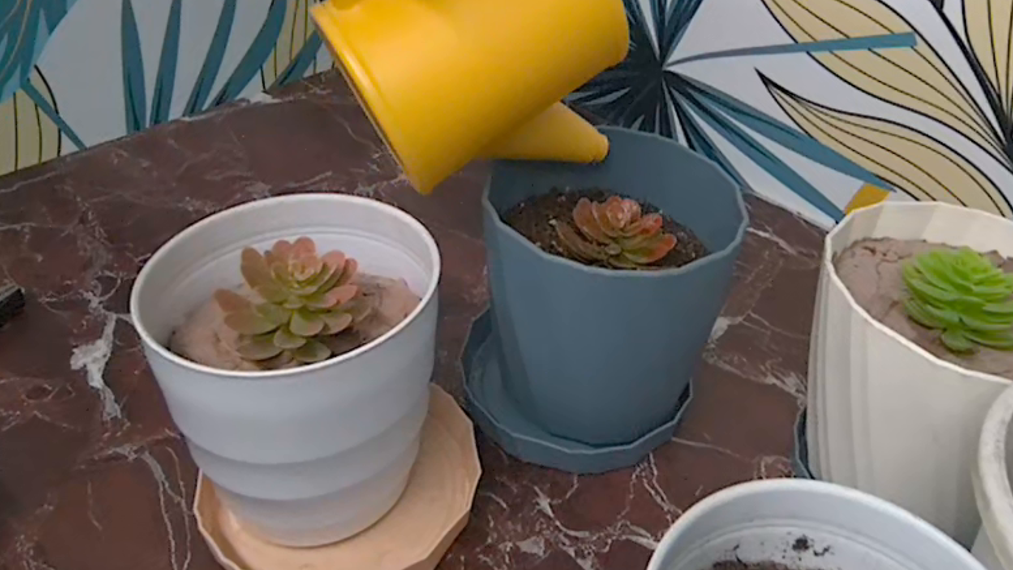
The span of the faceted blue-grey pot from edge to edge is twelve centimetres.
Of the two, the faceted blue-grey pot and the smooth yellow plastic watering can, the one nearest the camera is the smooth yellow plastic watering can.
Measured from the camera, the reddish rosette succulent is forty-five centimetres away.
End to end, the faceted blue-grey pot spans about seventeen centimetres.
